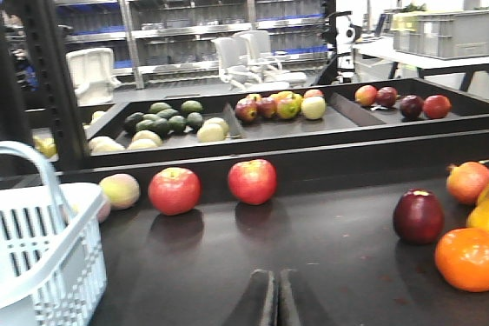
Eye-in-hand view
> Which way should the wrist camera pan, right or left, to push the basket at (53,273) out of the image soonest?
right
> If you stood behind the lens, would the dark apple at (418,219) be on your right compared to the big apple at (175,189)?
yes
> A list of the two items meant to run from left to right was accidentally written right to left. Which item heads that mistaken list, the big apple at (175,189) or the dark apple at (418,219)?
the dark apple
